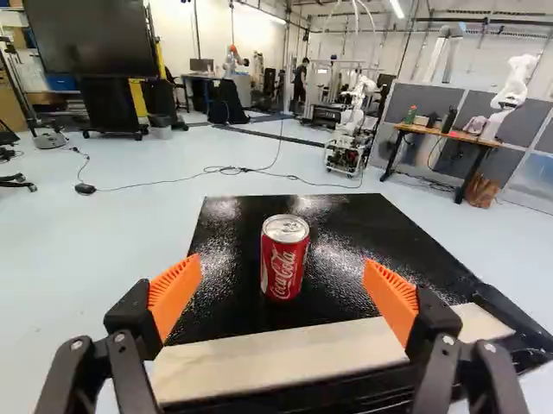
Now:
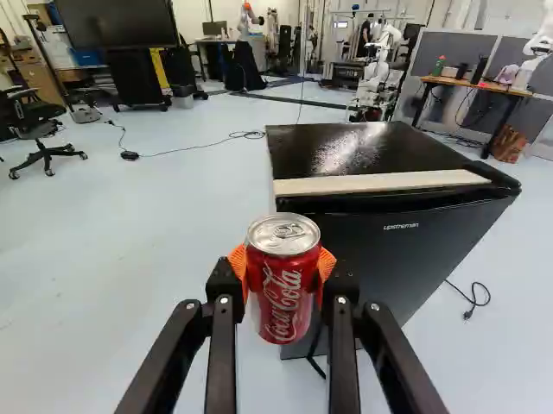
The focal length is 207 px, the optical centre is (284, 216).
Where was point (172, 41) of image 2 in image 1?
[153, 74]
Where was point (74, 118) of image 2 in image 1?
[36, 143]
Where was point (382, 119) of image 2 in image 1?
[359, 162]
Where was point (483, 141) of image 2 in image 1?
[455, 185]
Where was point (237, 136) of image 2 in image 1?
[211, 171]
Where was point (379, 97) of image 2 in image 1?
[355, 141]
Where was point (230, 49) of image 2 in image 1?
[215, 85]
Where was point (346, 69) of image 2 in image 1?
[325, 111]
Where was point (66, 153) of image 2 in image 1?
[13, 184]
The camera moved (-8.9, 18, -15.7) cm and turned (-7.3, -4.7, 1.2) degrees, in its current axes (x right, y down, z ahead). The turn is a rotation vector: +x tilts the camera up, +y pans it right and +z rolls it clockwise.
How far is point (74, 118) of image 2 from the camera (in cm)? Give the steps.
Match in image 1: (36, 143)
Lens distortion: too large to triangulate
Depth by eye ≈ 311.7 cm
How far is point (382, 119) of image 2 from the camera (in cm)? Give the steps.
Match in image 1: (359, 162)
Lens distortion: small
Without the rotation = (359, 162) rotated by (7.3, 4.7, -1.2) degrees = (381, 128)
Disparity in y = 128 − 119 = 9 px, too small to triangulate
Depth by eye ≈ 273.7 cm
